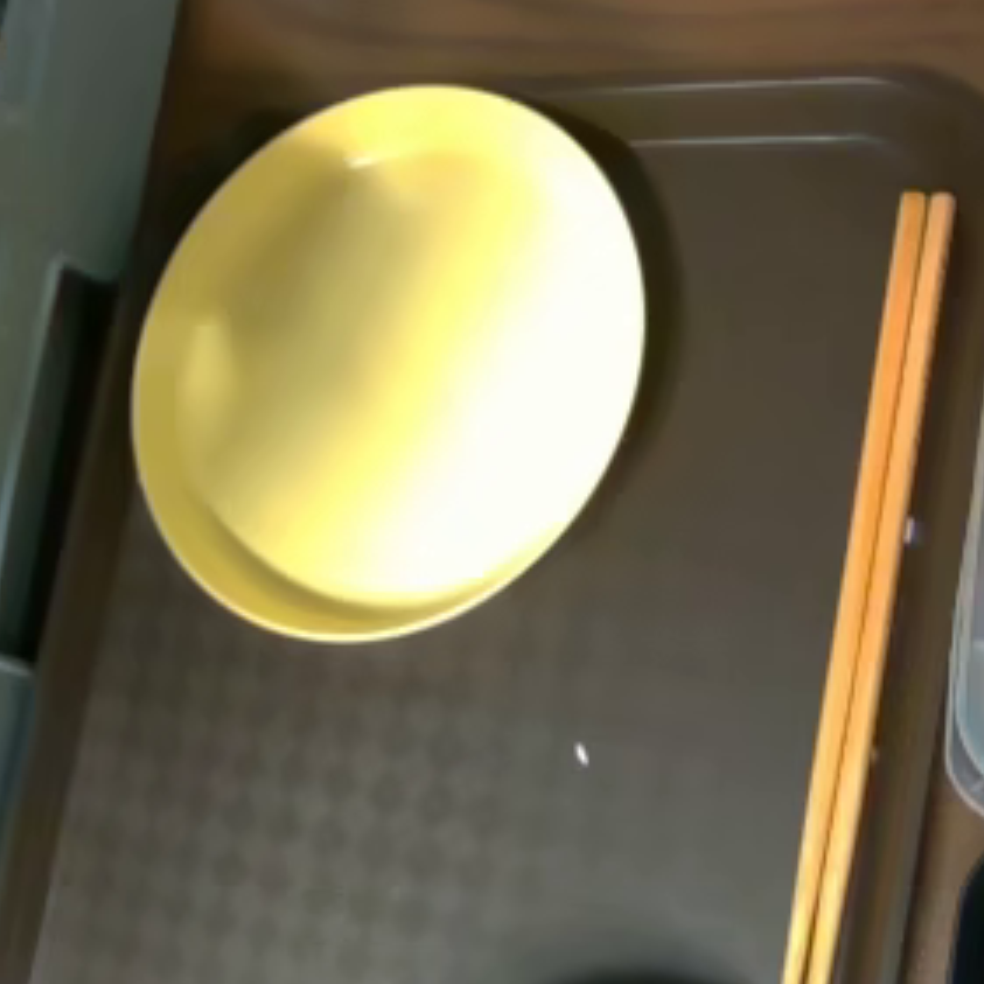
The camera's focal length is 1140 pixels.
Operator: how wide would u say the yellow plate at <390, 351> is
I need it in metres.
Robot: Approximately 0.185 metres
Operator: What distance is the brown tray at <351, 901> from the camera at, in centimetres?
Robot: Approximately 36.1 centimetres
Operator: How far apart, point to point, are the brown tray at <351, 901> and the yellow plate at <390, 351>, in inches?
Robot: Approximately 7.2 inches
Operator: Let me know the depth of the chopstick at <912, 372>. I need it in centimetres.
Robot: Approximately 31.5 centimetres
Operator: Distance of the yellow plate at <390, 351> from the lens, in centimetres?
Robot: Approximately 38.5 centimetres
